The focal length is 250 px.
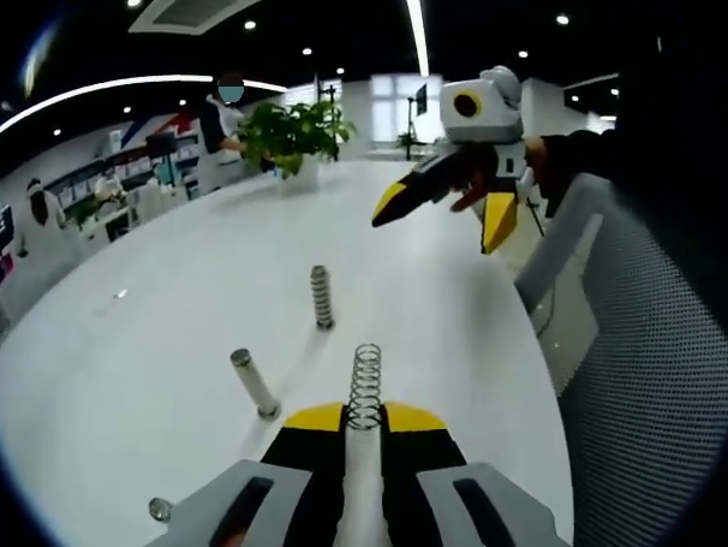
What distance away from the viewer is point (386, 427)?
0.079 meters

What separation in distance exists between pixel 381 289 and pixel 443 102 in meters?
0.209

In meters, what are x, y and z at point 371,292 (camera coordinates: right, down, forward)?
(0.008, 0.020, 0.270)

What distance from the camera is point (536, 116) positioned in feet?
9.787

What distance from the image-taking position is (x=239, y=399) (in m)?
0.153

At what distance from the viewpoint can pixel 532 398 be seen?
5.52 inches

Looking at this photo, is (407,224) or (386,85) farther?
(386,85)

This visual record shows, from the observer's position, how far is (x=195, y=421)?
13.1 centimetres

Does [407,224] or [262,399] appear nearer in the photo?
[262,399]

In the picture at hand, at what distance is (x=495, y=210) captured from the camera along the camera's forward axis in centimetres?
15.3

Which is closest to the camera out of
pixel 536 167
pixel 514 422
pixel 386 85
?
pixel 514 422

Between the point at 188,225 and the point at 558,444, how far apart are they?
0.854 m

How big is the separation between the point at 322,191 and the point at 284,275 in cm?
53.8

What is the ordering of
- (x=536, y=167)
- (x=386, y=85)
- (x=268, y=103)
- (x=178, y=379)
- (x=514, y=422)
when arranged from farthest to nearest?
(x=386, y=85)
(x=268, y=103)
(x=536, y=167)
(x=178, y=379)
(x=514, y=422)

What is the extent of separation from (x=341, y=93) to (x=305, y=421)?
5.490 metres

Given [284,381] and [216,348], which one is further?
[216,348]

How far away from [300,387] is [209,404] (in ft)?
0.245

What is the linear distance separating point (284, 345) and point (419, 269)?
18.5 cm

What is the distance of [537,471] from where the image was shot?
0.091 metres

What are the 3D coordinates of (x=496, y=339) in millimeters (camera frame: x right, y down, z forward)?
(118, 58, 198)

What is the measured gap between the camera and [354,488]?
0.334 ft

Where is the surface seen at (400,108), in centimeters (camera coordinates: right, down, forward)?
(68.6, -317.9, 413.2)

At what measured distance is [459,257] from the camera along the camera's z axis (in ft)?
1.115
